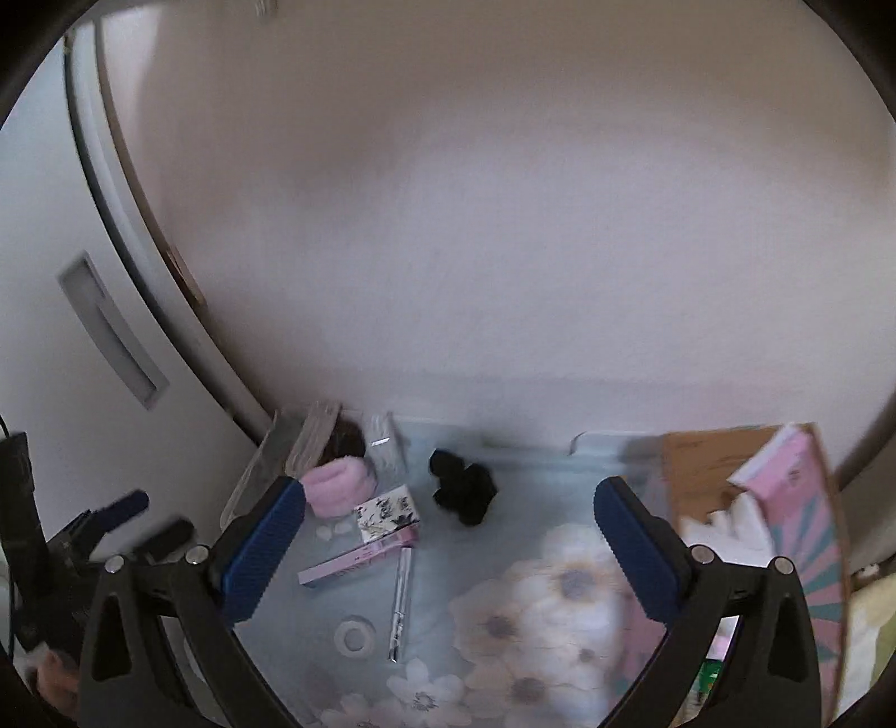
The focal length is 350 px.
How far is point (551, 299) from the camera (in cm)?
24.1
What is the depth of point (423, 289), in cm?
27.4
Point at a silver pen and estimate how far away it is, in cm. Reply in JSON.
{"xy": [401, 600], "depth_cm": 27.8}
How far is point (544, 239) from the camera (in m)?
0.209
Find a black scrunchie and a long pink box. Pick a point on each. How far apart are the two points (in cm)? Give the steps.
Black scrunchie: at (462, 485), depth ≈ 32.8 cm
Long pink box: at (359, 558), depth ≈ 30.5 cm
Difference in the image plane ≈ 12.8 cm
Depth difference = 32.8 − 30.5 = 2.3 cm
Distance = √(difference in the image plane² + depth difference²) = √(12.8² + 2.3²) = 13.0 cm
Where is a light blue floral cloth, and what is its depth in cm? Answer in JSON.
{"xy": [504, 560], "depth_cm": 29.3}
